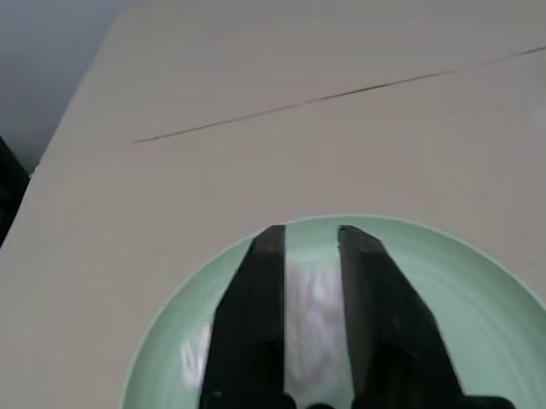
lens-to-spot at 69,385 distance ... 0.233m
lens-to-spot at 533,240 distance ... 0.247m
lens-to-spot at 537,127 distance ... 0.322m
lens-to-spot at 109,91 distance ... 0.535m
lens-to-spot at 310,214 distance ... 0.298m
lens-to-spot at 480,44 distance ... 0.437m
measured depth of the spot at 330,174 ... 0.325m
